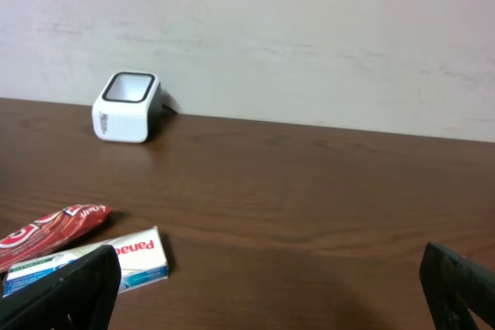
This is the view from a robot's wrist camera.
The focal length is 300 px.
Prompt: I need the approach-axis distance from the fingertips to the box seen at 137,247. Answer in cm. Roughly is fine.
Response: 14 cm

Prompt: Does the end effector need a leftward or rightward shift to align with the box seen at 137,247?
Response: Left

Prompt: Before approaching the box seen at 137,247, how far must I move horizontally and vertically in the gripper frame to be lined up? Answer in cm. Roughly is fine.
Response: 12 cm left, 11 cm down

